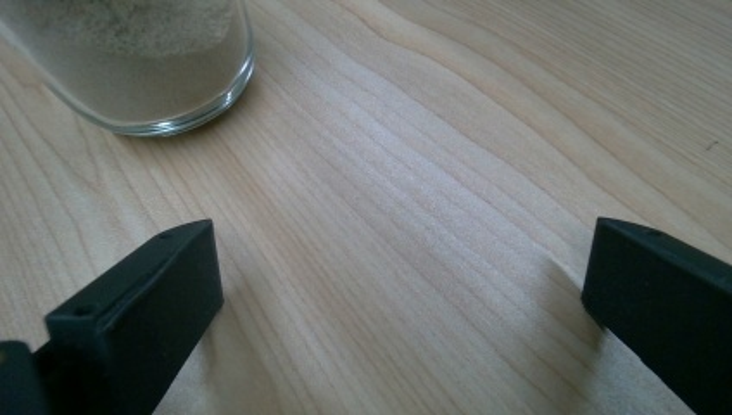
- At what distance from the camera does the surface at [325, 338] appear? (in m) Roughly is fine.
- Around 0.10 metres
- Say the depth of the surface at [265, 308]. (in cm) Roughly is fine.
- Around 10 centimetres
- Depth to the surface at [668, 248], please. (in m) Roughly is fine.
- Around 0.07 metres
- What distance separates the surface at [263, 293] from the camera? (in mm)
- Around 101 millimetres
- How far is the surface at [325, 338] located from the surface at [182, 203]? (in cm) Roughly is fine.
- Around 6 centimetres
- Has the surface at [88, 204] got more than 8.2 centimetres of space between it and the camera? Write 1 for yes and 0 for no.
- 1
